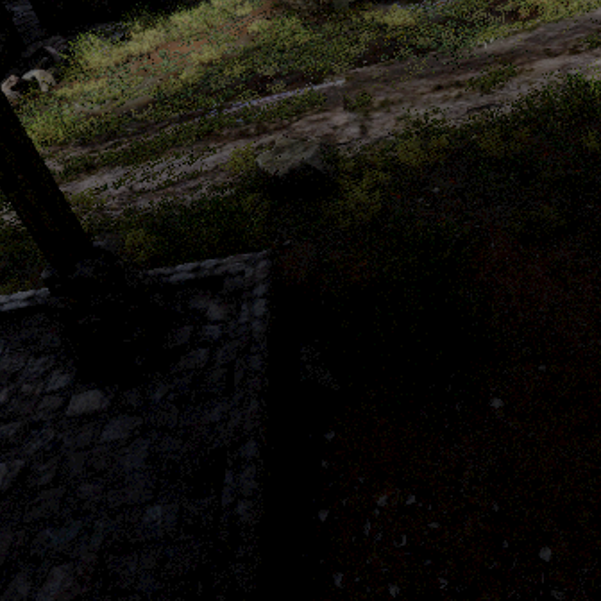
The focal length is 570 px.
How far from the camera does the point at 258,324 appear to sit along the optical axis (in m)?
6.29

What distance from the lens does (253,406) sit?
5551mm

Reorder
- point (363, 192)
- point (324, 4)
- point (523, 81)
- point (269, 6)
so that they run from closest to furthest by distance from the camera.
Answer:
point (363, 192) → point (523, 81) → point (324, 4) → point (269, 6)

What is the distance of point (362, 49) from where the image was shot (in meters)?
13.1

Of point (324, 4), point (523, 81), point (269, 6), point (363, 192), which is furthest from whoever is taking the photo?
point (269, 6)

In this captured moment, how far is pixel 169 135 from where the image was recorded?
37.8ft

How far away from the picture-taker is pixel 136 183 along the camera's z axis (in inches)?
417

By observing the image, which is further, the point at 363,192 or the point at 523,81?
the point at 523,81

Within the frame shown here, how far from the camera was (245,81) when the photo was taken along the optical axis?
1311 centimetres

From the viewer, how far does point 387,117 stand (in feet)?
34.0

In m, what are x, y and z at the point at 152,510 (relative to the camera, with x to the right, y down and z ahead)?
(-1.17, 1.70, 5.20)

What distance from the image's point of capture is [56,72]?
52.9ft

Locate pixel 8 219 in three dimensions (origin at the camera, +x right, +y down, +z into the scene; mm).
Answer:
(-4963, -1491, 10728)

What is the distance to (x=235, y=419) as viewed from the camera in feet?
18.1

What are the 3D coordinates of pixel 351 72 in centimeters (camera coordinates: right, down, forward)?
(114, -509, 1221)

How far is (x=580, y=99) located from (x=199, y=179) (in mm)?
6742

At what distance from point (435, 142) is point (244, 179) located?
10.6 ft

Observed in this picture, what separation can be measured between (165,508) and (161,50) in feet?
45.5

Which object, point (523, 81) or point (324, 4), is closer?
point (523, 81)

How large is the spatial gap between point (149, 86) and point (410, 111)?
703cm

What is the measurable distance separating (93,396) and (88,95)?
412 inches

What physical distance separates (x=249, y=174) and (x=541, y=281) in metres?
4.97
